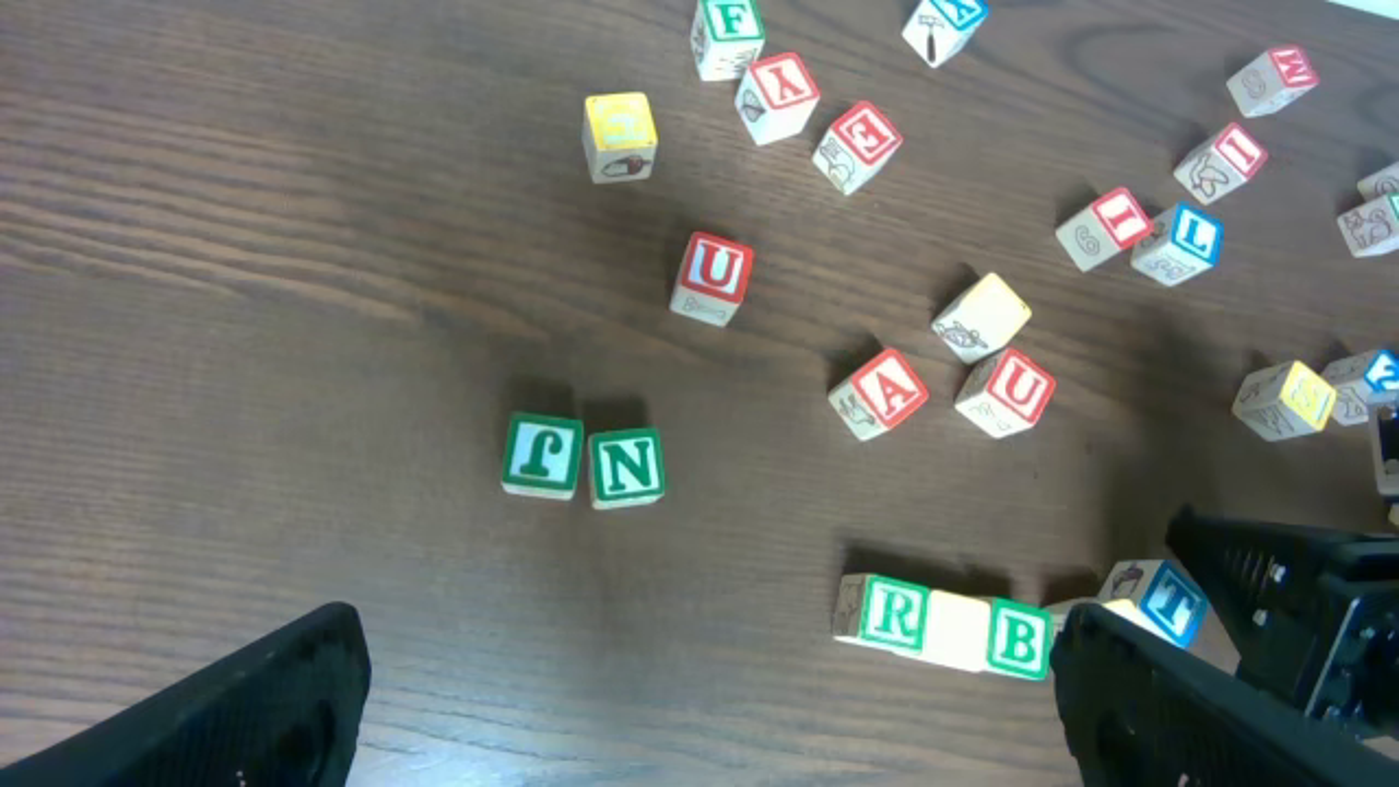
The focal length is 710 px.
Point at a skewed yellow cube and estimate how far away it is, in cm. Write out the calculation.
Location: (619, 127)
Endpoints: (617, 96), (623, 181)
Apparent size = sqrt((623 - 617)^2 + (181 - 96)^2) = 85 px
Real size ≈ 4.0 cm
Depth = focal length * real size / apparent size = 710 * 4.0 / 85 = 33.4 cm
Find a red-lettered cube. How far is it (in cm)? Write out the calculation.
Location: (715, 265)
Endpoints: (700, 320), (725, 239)
Apparent size = sqrt((725 - 700)^2 + (320 - 239)^2) = 85 px
Real size ≈ 4.0 cm
Depth = focal length * real size / apparent size = 710 * 4.0 / 85 = 33.4 cm
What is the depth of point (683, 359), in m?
0.35
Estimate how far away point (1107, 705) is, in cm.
7.8
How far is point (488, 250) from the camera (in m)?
0.34
